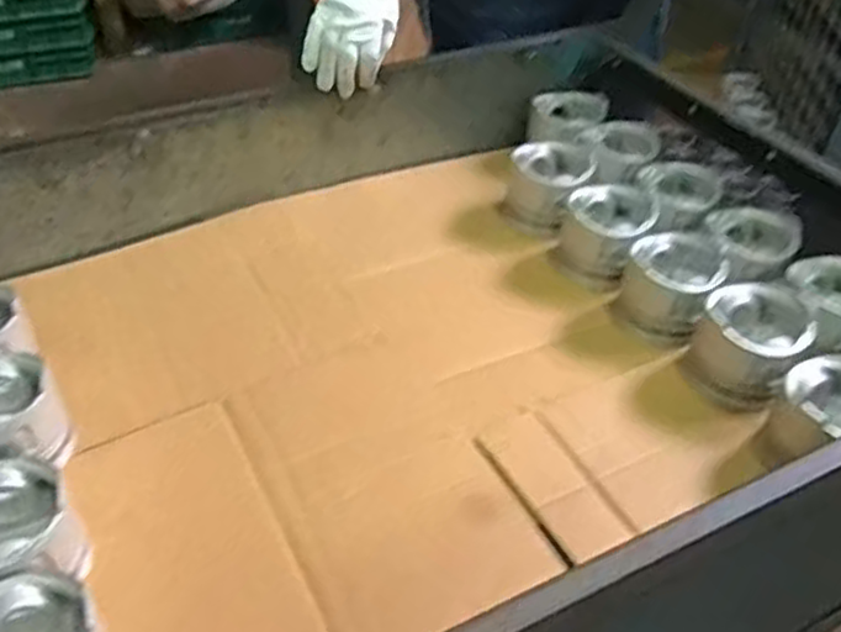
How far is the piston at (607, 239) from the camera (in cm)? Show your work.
Opposite edges: (561, 220), (657, 220)
Physical size ≈ 11.6 cm
Size in pixels = 657 - 561 = 96 px
Focal length ≈ 830 px
Depth = focal length · physical size / size in pixels = 830 · 11.6 / 96 = 100.3 cm
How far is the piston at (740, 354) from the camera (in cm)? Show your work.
Opposite edges: (793, 291), (709, 396)
Physical size ≈ 13.7 cm
Size in pixels = √((793 - 709)² + (396 - 291)²) = 134 px
Depth = focal length · physical size / size in pixels = 830 · 13.7 / 134 = 84.9 cm
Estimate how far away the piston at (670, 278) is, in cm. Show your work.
Opposite edges: (693, 232), (658, 335)
Physical size ≈ 12.3 cm
Size in pixels = √((693 - 658)² + (335 - 232)²) = 109 px
Depth = focal length · physical size / size in pixels = 830 · 12.3 / 109 = 93.7 cm
